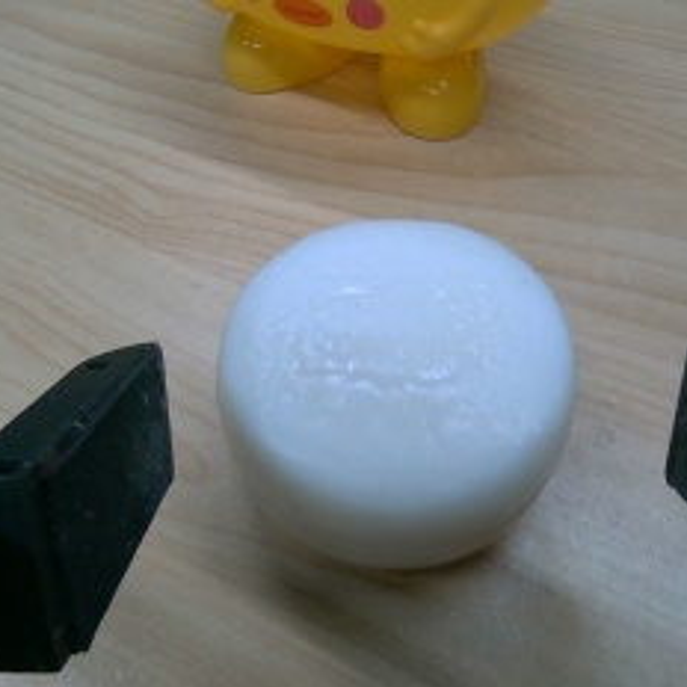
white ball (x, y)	x=401, y=389
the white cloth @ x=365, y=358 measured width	Can't see any white cloth.
